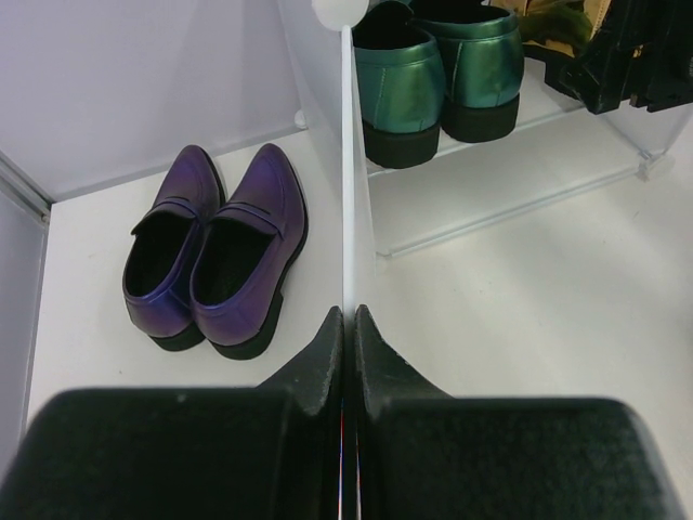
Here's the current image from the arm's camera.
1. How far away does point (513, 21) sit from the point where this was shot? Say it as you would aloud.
thirty-six centimetres
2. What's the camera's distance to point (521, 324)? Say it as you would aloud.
forty-seven centimetres
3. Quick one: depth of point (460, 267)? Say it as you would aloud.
fifty-two centimetres
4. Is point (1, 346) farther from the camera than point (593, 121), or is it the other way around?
point (593, 121)
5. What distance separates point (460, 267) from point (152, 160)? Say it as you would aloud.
fifty-one centimetres
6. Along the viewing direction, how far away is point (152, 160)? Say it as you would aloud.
sixty-eight centimetres
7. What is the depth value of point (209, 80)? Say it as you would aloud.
sixty centimetres
